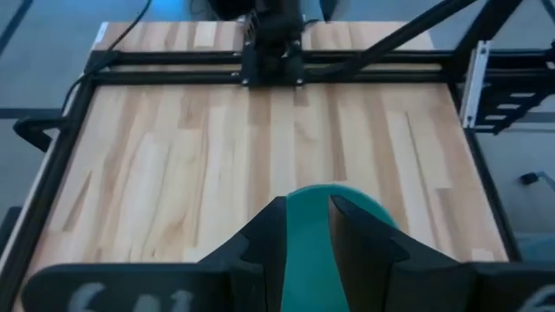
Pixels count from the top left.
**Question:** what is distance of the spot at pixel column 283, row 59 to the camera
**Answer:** 529 mm

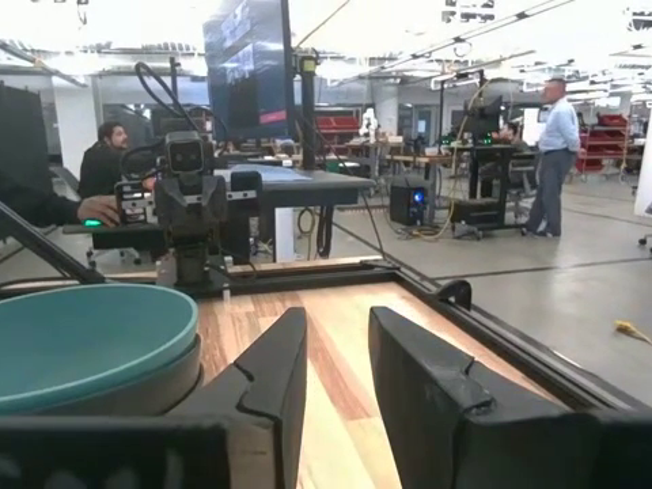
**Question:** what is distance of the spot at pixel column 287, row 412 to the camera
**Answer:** 67 mm

